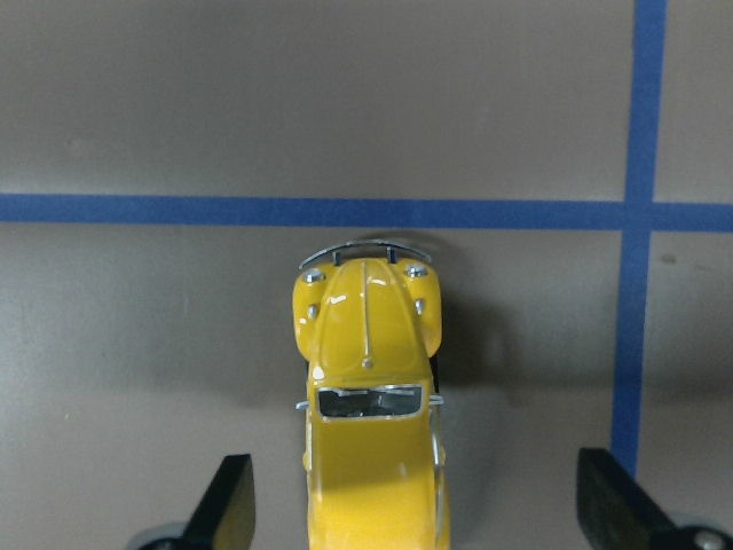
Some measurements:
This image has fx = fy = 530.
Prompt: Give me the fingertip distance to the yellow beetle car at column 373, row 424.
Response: 1.8 cm

